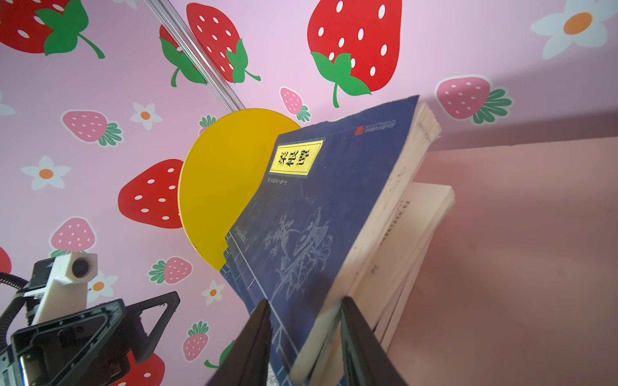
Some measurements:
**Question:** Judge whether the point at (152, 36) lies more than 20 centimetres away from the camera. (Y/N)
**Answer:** Y

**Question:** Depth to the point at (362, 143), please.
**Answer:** 12.6 centimetres

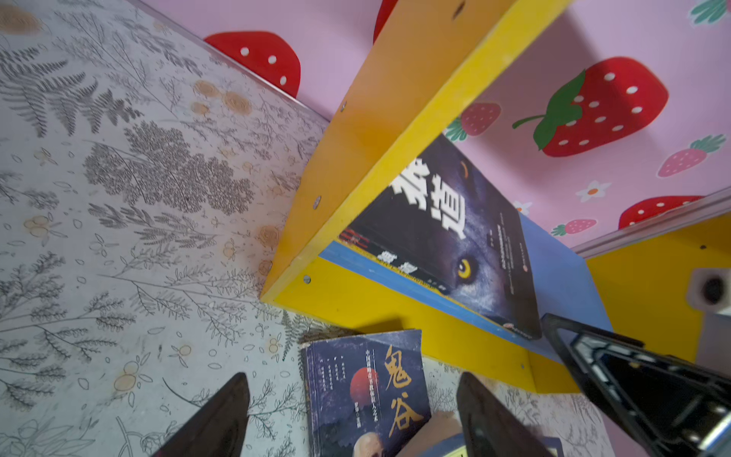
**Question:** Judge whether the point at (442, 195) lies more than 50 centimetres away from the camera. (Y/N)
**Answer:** N

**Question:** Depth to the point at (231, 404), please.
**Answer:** 7.5 centimetres

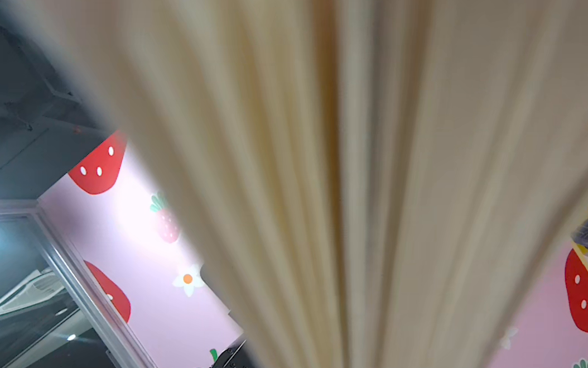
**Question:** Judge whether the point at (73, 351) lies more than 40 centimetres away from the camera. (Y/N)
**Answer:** Y

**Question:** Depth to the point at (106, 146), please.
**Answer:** 83.8 centimetres

